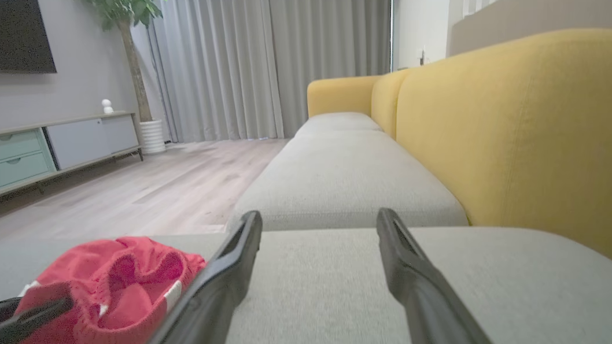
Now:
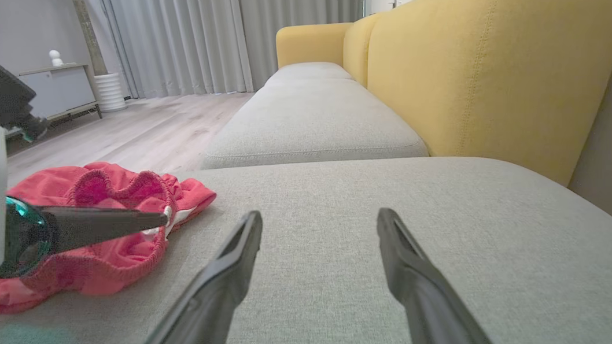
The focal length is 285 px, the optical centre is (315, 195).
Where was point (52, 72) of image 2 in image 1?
[103, 119]
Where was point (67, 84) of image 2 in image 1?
[115, 129]
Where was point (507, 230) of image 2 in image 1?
[576, 341]
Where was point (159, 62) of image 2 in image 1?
[199, 110]
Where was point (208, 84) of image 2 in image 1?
[242, 130]
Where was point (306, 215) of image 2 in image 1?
[340, 309]
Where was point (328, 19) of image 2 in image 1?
[357, 70]
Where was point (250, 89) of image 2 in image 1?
[281, 136]
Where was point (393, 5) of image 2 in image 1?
[420, 60]
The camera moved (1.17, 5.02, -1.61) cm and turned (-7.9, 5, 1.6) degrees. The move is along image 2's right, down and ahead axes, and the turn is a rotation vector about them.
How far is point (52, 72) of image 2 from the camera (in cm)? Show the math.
Match in image 1: (103, 119)
Lens distortion: too large to triangulate
Depth ≈ 212.0 cm
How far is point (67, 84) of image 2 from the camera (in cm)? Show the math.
Match in image 1: (115, 129)
Lens distortion: too large to triangulate
Depth ≈ 226.9 cm
